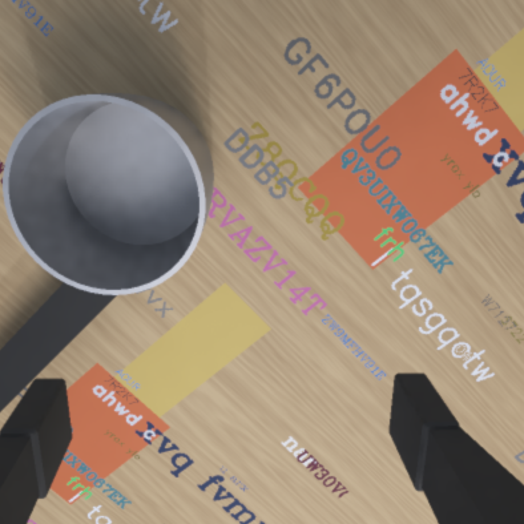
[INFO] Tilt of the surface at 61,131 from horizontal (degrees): 86
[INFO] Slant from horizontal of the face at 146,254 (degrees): 86
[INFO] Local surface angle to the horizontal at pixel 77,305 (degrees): 0
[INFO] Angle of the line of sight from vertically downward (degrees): 21
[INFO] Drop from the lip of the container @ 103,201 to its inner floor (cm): 3.7
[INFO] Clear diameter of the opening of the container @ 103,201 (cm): 5.5
